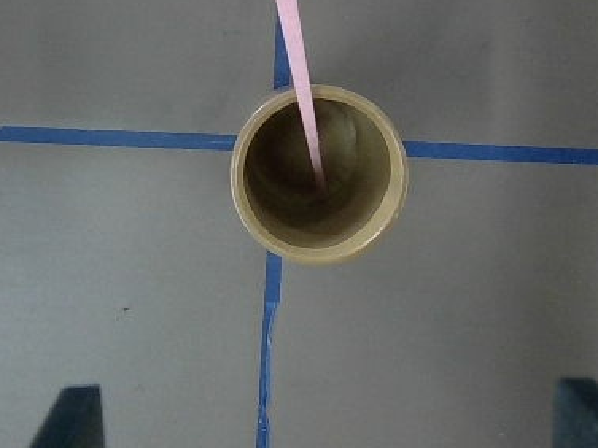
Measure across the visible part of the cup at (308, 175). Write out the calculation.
Physical size ~ 8.0 cm
Edge pixels: (231, 175), (406, 175)
Apparent size = 406 - 231 = 175 px
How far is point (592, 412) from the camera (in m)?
0.130
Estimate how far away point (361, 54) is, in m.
0.457
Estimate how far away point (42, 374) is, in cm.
47.3
